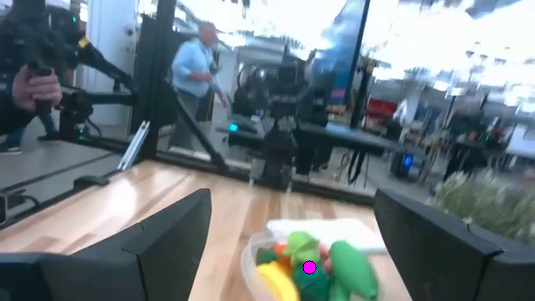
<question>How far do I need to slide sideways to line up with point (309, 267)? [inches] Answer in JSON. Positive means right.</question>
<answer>{"right_in": 1.7}</answer>
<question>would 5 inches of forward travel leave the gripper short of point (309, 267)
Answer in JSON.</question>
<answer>{"value": true}</answer>
